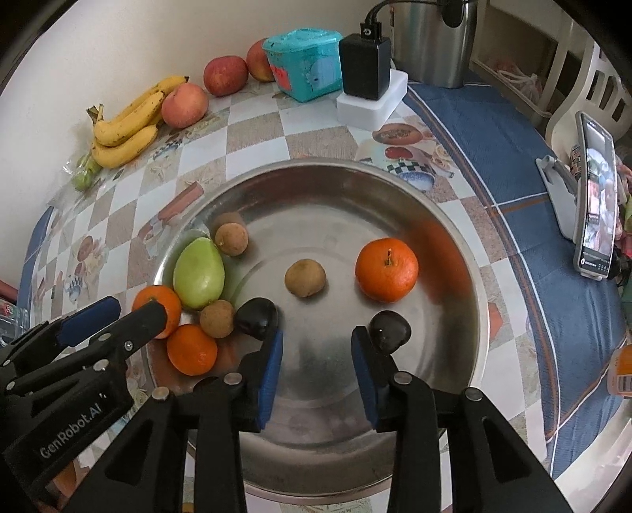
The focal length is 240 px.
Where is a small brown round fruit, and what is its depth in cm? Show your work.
Position in the image: (305, 277)
Edge pixels: (285, 287), (324, 270)
Size in pixels = sqrt((324 - 285)**2 + (287 - 270)**2) = 43 px
Actual size ~ 2.8 cm
Depth = focal length * actual size / size in pixels = 240 * 2.8 / 43 = 15.6 cm
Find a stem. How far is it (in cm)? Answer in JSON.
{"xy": [389, 258], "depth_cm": 13.5}
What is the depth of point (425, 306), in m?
0.151
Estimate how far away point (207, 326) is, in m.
0.147
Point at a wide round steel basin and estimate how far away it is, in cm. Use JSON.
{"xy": [454, 244], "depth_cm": 13.3}
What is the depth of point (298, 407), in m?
0.146
